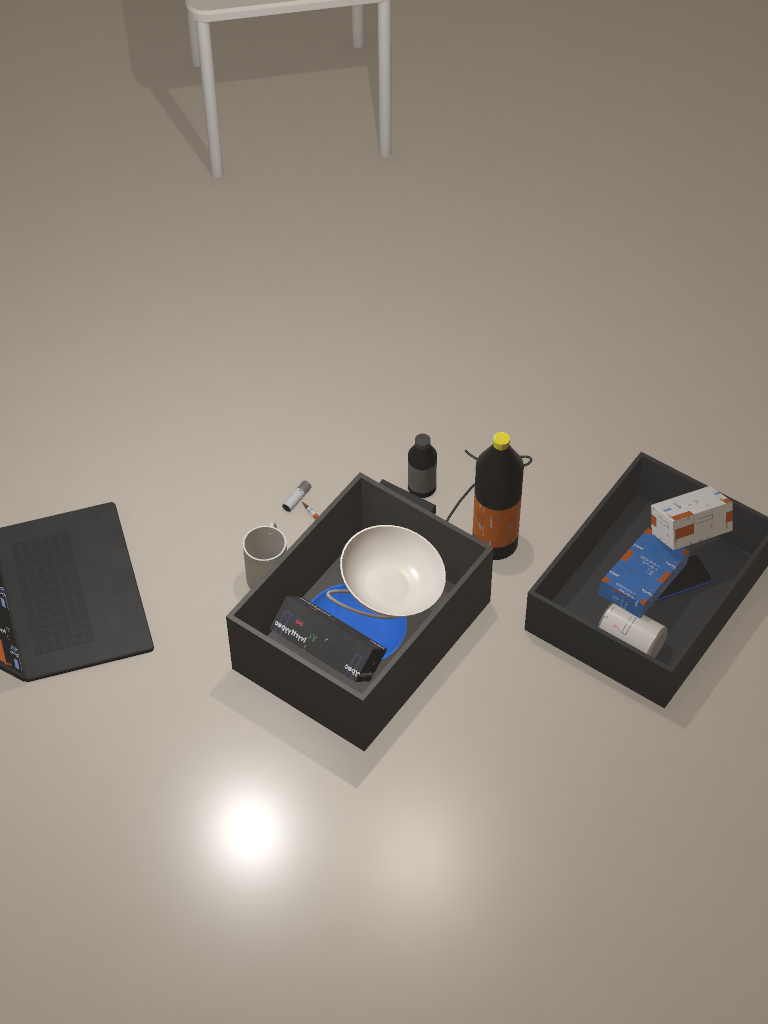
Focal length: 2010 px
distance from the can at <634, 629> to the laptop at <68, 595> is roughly one hundred five centimetres
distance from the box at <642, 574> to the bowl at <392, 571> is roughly forty-six centimetres
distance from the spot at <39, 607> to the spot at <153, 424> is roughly forty-nine centimetres
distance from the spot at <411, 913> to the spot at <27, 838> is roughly sixty-eight centimetres
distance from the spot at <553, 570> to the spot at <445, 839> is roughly fifty-four centimetres
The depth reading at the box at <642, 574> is three hundred sixty-seven centimetres.
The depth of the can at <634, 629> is three hundred sixty-four centimetres.
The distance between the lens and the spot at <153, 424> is four hundred three centimetres.
